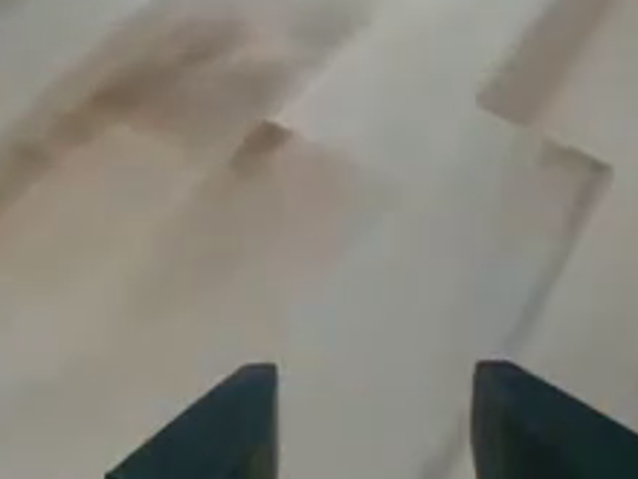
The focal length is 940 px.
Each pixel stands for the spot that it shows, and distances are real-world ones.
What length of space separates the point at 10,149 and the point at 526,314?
0.132 metres

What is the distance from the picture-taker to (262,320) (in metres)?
0.208

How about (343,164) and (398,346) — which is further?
(343,164)

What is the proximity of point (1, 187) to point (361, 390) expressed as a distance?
0.326ft

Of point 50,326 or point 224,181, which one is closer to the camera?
point 50,326

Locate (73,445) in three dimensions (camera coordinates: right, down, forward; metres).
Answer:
(-0.048, 0.040, 0.181)

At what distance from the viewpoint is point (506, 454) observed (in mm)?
96

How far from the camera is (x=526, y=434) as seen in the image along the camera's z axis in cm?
8.9

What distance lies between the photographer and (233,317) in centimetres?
20.8

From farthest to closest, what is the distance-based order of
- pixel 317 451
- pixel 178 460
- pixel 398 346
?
pixel 398 346
pixel 317 451
pixel 178 460

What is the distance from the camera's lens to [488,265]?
0.749 feet

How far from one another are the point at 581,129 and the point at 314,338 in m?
0.111

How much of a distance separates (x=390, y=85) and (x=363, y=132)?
0.023m

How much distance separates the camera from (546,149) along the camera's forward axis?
261mm

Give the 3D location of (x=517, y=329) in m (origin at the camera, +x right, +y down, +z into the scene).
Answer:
(0.045, 0.021, 0.216)

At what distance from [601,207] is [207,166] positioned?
0.103 m

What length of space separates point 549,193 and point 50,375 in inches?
5.32

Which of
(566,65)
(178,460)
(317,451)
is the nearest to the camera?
(178,460)

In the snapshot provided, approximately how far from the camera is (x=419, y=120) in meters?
0.262

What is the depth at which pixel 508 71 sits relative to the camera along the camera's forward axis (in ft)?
0.933

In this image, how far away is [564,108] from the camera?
0.274 m

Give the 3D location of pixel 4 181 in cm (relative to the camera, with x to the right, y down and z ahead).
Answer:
(-7.6, -1.4, 22.6)

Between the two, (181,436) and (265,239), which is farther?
(265,239)
